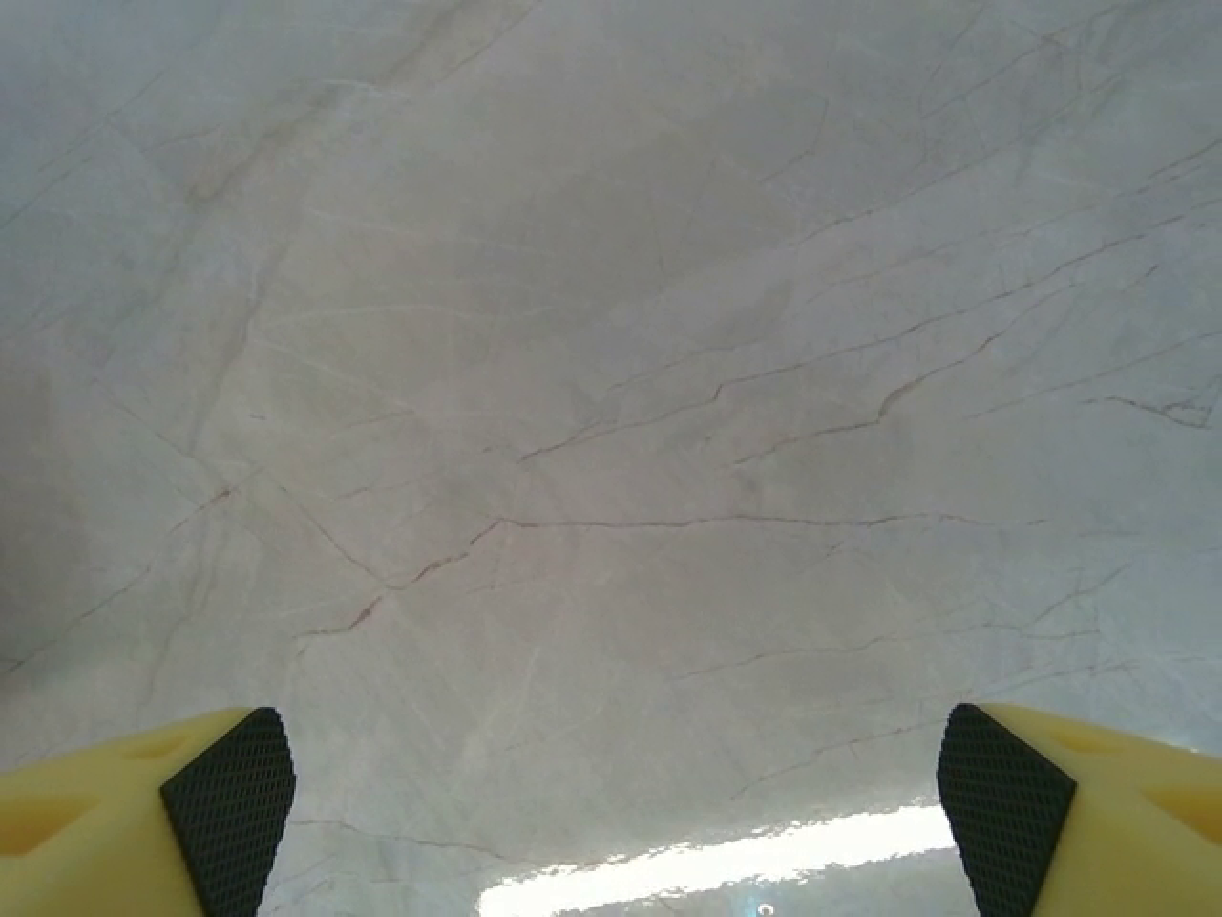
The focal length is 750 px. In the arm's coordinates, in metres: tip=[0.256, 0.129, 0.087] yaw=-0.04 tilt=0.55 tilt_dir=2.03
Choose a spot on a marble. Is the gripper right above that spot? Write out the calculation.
Marble: pixel (608, 405)
Going straight down, the gripper lands at: (712, 622)
Error right in the image ≈ -0.023 m
Error up in the image ≈ 0.049 m
Image right, in the arm's axes = (cos(yaw), sin(yaw)) = (cos(-0.04), sin(-0.04)) = (0.999, -0.040)
Image up, in the arm's axes = (-sin(yaw), cos(yaw)) = (0.040, 0.999)
Move = error right × image right + error up × image up = -0.023 × (0.999, -0.040) + 0.049 × (0.040, 0.999) = (-0.021, 0.050) m
Target = tip + move = (0.256, 0.129) + (-0.021, 0.050) = (0.235, 0.179) m
Distance to move = √((-0.021)² + 0.050²) = 0.054 m
Lined up (within 0.02 m)? 0.054 ≥ 0.02, so no
